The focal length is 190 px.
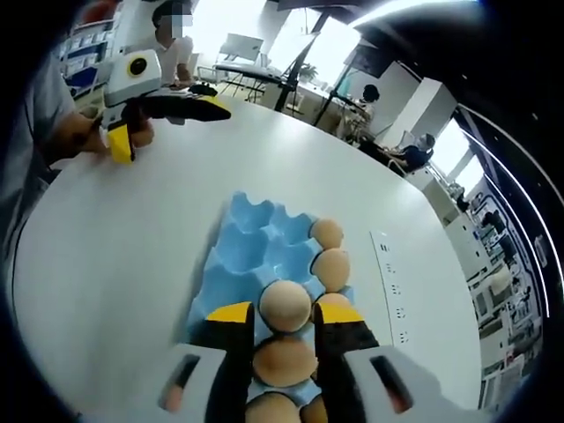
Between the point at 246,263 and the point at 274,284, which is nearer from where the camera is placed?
the point at 274,284

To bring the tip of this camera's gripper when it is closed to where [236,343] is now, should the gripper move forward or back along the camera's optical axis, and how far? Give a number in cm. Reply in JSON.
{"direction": "back", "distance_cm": 5.8}

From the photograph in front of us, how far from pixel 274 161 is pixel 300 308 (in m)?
0.282

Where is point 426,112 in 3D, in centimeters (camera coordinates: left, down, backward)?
(-287.2, -215.5, -244.3)

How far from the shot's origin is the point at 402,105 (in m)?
3.084

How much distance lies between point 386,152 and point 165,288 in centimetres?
219.0

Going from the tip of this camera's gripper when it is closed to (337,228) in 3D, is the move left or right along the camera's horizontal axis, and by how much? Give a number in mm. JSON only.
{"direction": "right", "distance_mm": 51}

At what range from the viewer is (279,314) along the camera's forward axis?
0.400ft

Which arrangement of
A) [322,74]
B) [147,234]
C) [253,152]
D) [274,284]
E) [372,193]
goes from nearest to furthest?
[274,284] < [147,234] < [253,152] < [372,193] < [322,74]

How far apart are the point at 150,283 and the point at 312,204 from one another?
0.255 m

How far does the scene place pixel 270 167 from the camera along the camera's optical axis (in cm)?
32.2

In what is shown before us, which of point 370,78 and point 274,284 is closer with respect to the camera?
point 274,284

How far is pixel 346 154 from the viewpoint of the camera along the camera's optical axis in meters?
0.559

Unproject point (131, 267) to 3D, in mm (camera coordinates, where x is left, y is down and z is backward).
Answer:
(147, 47, -130)

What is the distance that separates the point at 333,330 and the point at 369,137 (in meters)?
2.586

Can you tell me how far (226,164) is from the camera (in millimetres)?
281

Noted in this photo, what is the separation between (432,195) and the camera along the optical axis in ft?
7.279

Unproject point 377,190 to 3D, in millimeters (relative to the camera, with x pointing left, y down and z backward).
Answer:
(-265, -81, -477)

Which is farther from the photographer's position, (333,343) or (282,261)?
(282,261)

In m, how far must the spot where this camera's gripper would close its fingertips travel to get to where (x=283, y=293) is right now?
0.012

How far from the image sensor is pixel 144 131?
0.607 ft

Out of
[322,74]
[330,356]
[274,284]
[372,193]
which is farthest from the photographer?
[322,74]

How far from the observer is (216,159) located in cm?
27.9

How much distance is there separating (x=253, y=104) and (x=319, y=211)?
489mm

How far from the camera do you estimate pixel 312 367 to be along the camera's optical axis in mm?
100

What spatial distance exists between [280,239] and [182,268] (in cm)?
10.3

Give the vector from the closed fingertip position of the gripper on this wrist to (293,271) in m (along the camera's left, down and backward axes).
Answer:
(0.002, -0.005, -0.046)
